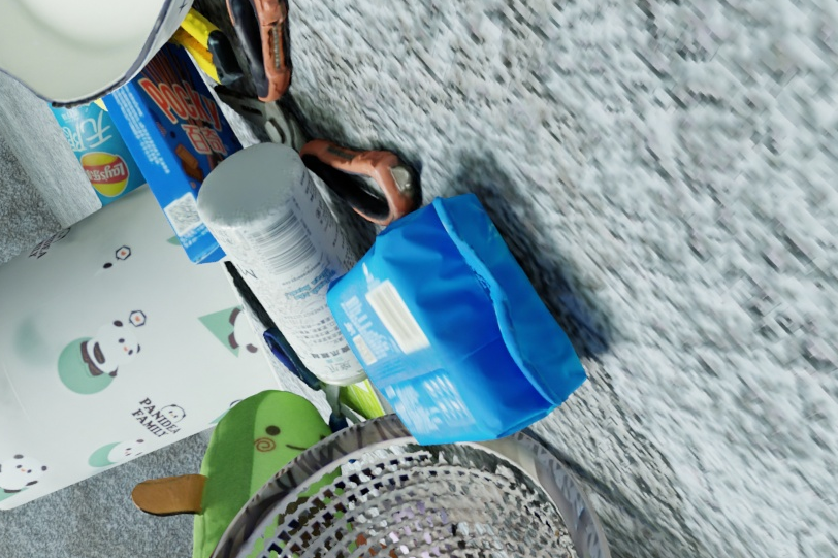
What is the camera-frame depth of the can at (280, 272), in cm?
51.2
